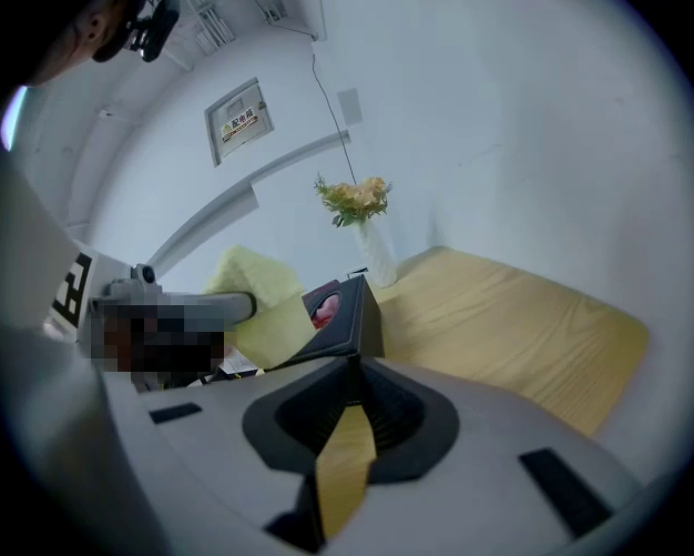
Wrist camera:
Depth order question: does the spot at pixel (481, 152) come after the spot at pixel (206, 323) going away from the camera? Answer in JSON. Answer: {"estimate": true}
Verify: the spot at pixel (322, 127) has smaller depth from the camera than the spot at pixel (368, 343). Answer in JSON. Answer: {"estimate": false}
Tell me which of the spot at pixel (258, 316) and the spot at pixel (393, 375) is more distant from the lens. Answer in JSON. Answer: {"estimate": "spot at pixel (258, 316)"}
